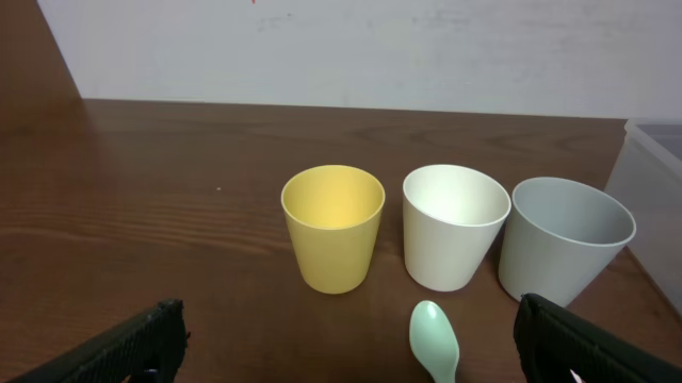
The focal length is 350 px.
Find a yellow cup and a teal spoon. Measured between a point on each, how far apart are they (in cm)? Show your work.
Yellow cup: at (333, 195), depth: about 29.4 cm
Teal spoon: at (434, 345), depth: about 23.6 cm
Gap in the image plane: about 12.5 cm
Depth gap = 29.4 - 23.6 = 5.8 cm
Total distance = sqrt(gap in the image plane^2 + depth gap^2) = sqrt(12.5^2 + 5.8^2) = 13.8 cm
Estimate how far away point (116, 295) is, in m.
0.280
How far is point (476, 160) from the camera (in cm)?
45.5
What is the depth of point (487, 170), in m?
0.433
